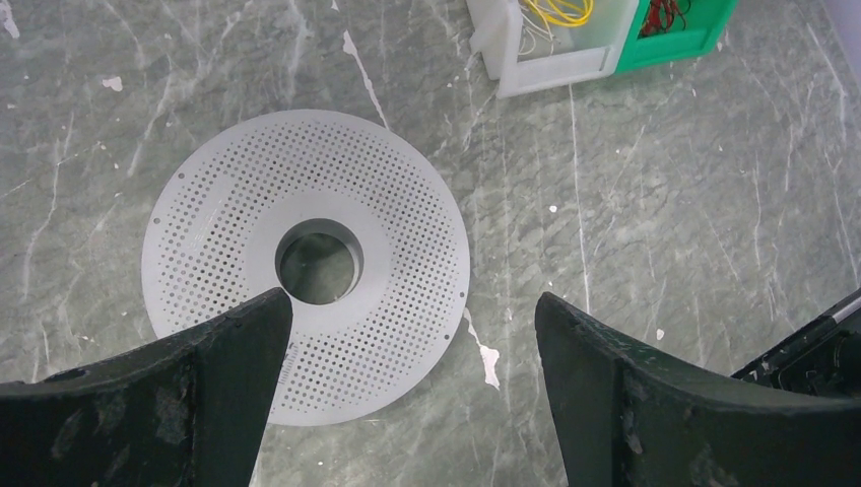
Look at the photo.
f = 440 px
Looking from the camera, where would a wedge on the white scrap seen at (x=486, y=355) stop it from drifting sideways into the grey perforated spool disc seen at (x=306, y=255), left or right? Left
If paint floods the photo upward from the bottom, does the white scrap seen at (x=486, y=355) stay clear of it longer than the grey perforated spool disc seen at (x=306, y=255)? No
